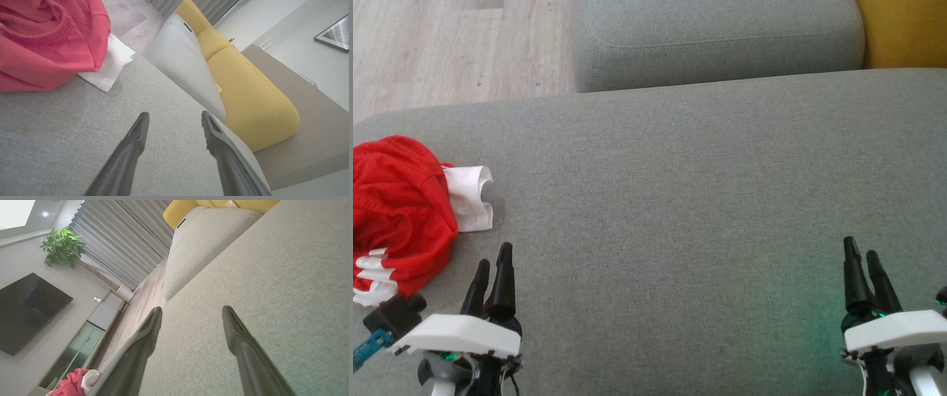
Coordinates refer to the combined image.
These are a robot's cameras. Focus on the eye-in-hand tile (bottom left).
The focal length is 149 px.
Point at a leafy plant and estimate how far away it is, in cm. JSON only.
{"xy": [61, 246], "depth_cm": 276.5}
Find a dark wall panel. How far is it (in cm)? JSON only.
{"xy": [26, 308], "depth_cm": 197.9}
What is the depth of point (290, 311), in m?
0.166
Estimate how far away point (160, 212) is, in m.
3.364
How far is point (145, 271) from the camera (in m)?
4.073
